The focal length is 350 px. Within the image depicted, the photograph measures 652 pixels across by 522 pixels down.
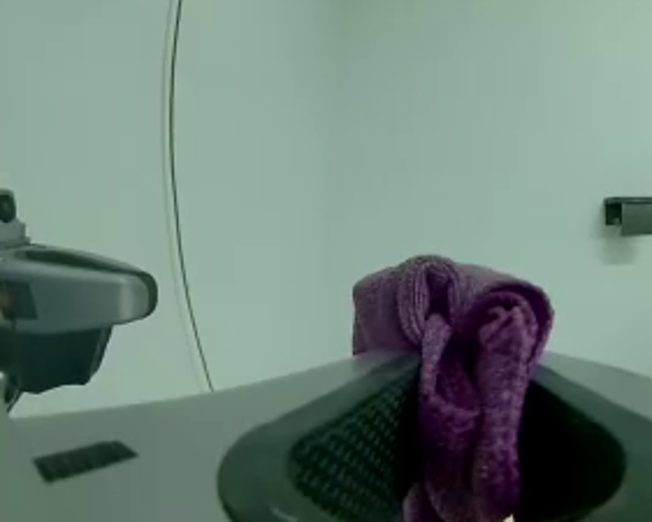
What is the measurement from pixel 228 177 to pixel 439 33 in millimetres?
942

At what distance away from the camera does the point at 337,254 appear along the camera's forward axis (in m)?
1.359

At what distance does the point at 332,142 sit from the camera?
131.2 centimetres

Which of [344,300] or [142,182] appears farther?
[344,300]

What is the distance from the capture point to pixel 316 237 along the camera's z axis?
52.15 inches

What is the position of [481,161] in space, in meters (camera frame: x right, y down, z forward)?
(0.530, -0.340, 1.104)

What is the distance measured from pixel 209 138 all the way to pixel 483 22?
1064 millimetres

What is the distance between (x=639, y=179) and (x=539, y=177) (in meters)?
0.389

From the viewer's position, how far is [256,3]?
2.703ft

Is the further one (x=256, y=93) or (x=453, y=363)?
(x=256, y=93)

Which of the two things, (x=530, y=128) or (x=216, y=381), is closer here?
(x=216, y=381)

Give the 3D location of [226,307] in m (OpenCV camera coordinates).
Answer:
(-0.237, 0.112, 0.897)

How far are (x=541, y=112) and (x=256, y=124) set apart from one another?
0.957m

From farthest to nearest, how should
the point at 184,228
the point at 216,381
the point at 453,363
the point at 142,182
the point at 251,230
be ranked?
1. the point at 251,230
2. the point at 216,381
3. the point at 184,228
4. the point at 142,182
5. the point at 453,363

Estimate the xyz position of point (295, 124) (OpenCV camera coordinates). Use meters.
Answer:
(-0.115, -0.432, 1.117)

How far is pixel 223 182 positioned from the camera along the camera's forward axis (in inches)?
33.52

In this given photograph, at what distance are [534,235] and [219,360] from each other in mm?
1019

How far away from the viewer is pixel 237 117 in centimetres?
86.1

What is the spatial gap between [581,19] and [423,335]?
1492mm

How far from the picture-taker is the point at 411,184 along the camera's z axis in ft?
3.984

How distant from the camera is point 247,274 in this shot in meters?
0.968

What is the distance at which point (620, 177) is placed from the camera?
90.8 cm

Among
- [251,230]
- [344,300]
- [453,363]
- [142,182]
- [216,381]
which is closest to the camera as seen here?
[453,363]
